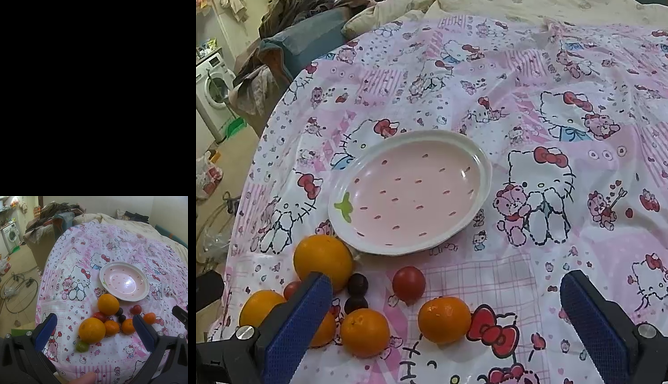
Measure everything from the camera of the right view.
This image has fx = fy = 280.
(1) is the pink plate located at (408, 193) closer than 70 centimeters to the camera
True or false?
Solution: true
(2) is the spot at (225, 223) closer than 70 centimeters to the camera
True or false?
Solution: false
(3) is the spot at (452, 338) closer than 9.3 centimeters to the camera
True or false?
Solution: false
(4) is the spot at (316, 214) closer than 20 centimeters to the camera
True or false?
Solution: false
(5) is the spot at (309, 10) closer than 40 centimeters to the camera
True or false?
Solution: false
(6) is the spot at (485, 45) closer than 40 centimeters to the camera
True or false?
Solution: false
